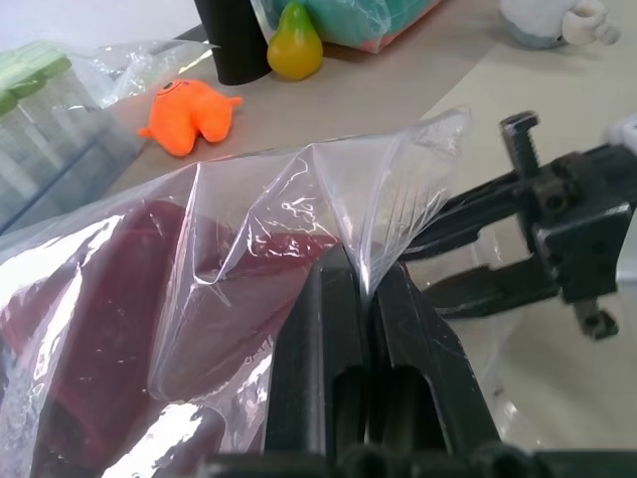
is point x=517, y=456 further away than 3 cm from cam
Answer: Yes.
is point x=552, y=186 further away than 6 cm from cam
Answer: Yes.
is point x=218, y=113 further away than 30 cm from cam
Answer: Yes.
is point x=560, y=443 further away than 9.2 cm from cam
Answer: Yes.
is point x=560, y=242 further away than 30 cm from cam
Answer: No.
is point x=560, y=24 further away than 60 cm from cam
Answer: No.
